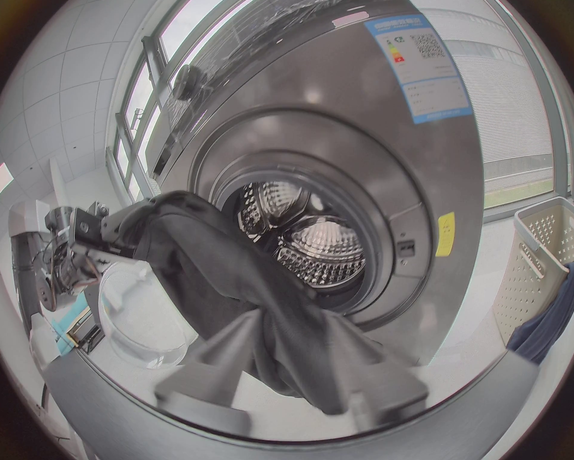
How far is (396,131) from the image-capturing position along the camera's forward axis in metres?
0.108

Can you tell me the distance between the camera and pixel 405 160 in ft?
0.386

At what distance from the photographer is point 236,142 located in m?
0.191

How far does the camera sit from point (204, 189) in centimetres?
27.0

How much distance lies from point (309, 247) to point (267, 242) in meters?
0.159

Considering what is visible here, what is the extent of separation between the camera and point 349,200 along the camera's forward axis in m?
0.168

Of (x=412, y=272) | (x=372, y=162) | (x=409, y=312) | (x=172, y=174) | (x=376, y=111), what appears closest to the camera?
(x=376, y=111)

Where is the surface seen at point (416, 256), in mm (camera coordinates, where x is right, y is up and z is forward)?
(162, -33, 159)

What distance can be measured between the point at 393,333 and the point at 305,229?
0.433 metres

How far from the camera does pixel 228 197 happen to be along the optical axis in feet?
0.826

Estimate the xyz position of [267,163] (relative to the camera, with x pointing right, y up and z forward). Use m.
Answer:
(-0.024, 0.085, 0.189)

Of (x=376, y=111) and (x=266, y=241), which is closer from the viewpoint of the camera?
(x=376, y=111)

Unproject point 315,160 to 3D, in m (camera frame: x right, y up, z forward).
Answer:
(0.032, 0.078, 0.164)

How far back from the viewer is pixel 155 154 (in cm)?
26.6

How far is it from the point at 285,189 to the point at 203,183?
30.7 centimetres

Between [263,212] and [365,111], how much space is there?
0.549 m

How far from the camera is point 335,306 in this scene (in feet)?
0.911

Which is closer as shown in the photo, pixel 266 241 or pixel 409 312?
pixel 409 312

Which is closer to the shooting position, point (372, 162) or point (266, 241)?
point (372, 162)

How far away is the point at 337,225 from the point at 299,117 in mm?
422

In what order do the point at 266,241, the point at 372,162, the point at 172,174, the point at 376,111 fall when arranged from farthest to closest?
the point at 266,241 → the point at 172,174 → the point at 372,162 → the point at 376,111

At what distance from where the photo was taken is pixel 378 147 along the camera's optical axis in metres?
0.124

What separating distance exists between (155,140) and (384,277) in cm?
50.5
